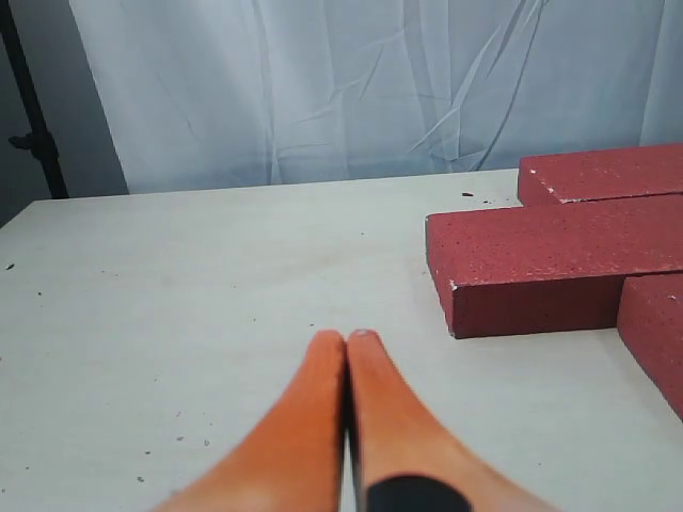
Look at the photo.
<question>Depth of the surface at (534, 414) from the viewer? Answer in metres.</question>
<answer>0.339 m.</answer>
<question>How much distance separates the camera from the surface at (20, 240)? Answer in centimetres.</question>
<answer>61.3 cm.</answer>
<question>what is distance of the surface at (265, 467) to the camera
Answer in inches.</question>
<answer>2.6 in.</answer>
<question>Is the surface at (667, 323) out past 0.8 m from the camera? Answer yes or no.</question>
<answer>No.</answer>
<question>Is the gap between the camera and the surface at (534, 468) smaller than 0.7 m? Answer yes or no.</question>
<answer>Yes.</answer>
